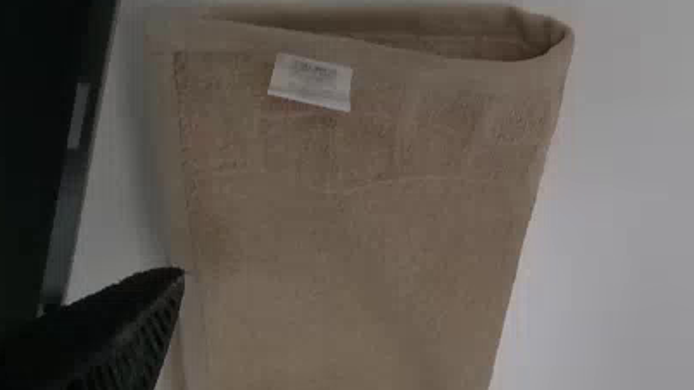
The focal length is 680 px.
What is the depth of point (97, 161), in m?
0.27
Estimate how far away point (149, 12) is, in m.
0.24
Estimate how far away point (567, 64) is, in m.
0.29
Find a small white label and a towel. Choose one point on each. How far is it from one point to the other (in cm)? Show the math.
Small white label: at (306, 81), depth ~ 26.0 cm
Towel: at (346, 242), depth ~ 30.3 cm
Difference in the image plane ~ 7.1 cm
Depth difference = 30.3 - 26.0 = 4.3 cm
Distance = sqrt(difference in the image plane**2 + depth difference**2) = sqrt(7.1**2 + 4.3**2) = 8.3 cm
